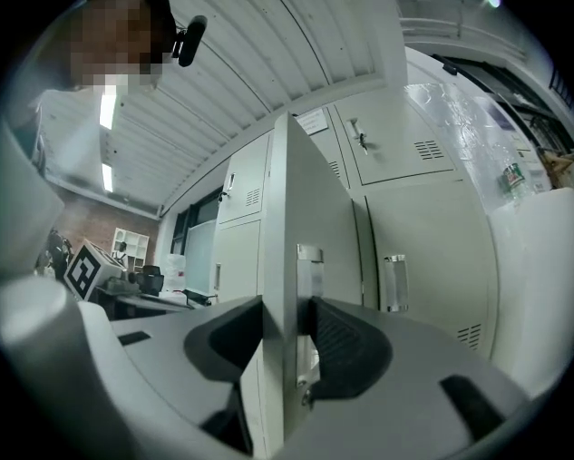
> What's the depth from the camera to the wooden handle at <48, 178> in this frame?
not found
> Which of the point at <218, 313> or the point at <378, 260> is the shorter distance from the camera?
the point at <218, 313>
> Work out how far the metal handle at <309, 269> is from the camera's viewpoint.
10.0 centimetres
